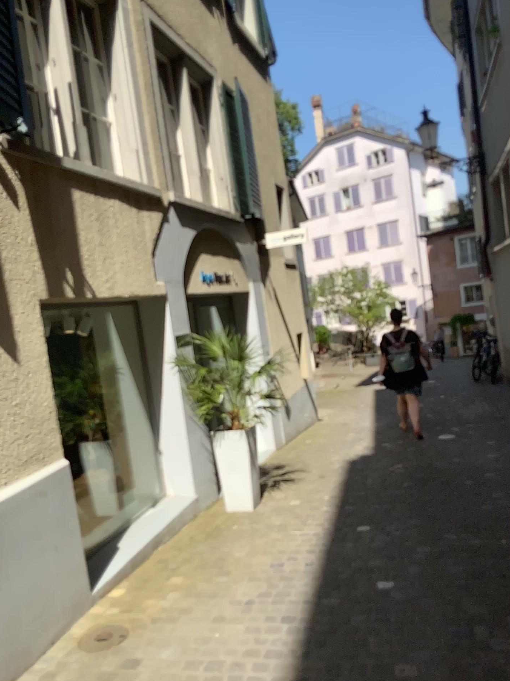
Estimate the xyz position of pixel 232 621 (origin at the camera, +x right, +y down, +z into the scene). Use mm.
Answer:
(-118, 1450, 2942)

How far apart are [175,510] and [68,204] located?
257 cm

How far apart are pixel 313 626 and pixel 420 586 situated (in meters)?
0.70

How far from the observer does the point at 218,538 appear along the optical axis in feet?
13.8

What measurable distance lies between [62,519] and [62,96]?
288 centimetres

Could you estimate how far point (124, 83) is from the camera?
15.3 feet

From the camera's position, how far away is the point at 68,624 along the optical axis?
311 cm

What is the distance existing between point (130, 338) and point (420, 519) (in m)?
2.75

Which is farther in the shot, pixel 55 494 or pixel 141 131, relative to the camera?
pixel 141 131

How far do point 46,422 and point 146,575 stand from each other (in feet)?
4.17

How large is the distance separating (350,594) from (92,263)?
2.59 meters

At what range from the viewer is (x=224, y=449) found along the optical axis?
4.81 metres

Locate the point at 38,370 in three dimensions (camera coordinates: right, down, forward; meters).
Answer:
(-1.19, 0.17, 3.13)

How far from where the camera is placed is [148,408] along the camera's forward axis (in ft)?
16.2

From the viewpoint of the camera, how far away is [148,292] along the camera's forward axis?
4.50 m

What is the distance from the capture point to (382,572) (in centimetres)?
334

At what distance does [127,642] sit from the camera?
286cm

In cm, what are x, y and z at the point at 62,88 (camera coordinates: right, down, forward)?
(-137, -179, 405)

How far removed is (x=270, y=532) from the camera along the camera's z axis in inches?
165
